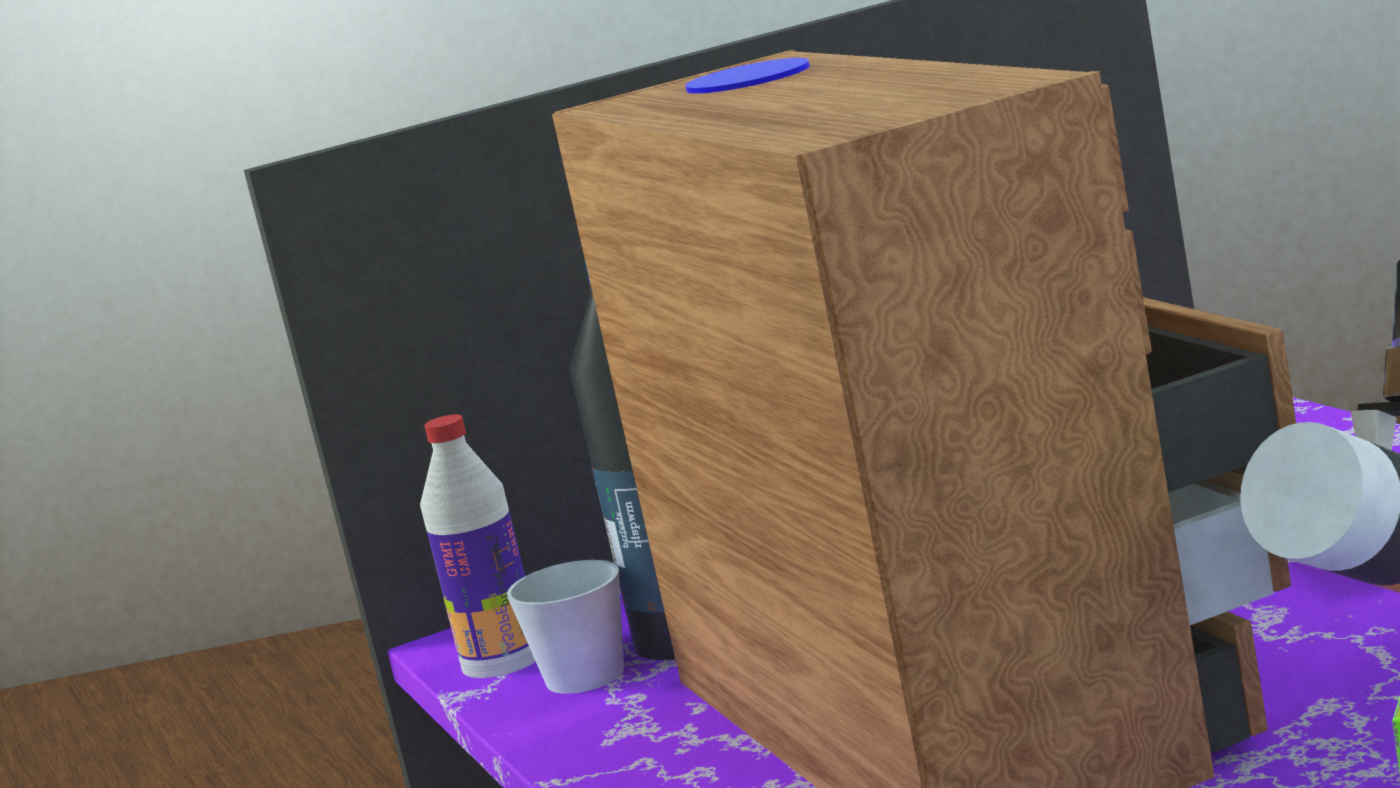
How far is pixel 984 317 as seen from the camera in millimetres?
1273

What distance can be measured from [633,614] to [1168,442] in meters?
0.548

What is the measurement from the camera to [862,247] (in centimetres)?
123.8

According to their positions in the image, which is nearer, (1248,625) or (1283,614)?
(1248,625)

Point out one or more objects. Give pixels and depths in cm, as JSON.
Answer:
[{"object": "cup", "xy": [572, 623], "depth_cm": 170.8}]

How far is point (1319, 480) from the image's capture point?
1241 millimetres

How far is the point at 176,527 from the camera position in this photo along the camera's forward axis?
471.2 centimetres

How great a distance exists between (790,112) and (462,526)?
1.760 feet

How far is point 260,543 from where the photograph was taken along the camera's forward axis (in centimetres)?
472.0

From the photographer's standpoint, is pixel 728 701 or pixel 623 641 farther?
pixel 623 641

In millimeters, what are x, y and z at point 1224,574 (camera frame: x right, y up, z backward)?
(317, -109, -1381)

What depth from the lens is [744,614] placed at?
1523 mm

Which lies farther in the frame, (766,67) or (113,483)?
(113,483)

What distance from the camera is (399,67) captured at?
14.644 feet

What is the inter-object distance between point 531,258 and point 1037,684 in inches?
28.75

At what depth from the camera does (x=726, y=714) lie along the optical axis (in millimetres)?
1625

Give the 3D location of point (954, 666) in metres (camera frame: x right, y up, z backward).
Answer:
(0.145, -0.156, -1.304)

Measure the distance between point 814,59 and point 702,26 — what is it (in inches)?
113.98
